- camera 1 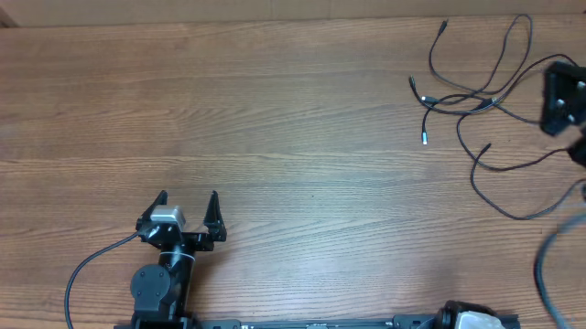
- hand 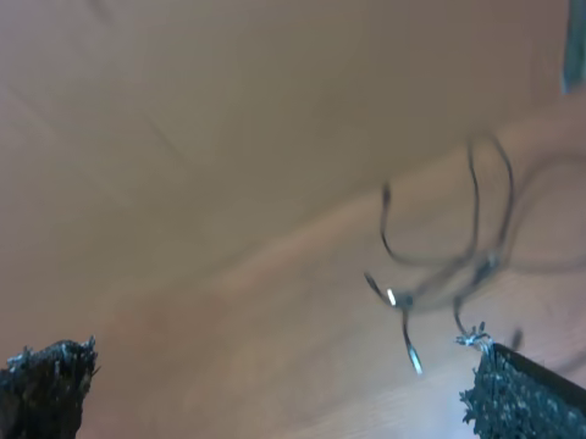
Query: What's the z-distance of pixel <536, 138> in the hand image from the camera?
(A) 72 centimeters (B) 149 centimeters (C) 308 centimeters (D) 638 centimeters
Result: A
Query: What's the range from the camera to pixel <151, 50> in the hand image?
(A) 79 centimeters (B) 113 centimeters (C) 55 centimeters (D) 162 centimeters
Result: C
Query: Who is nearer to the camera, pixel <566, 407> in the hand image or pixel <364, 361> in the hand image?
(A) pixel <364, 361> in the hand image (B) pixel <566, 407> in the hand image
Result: B
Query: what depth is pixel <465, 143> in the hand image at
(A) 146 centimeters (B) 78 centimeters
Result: B
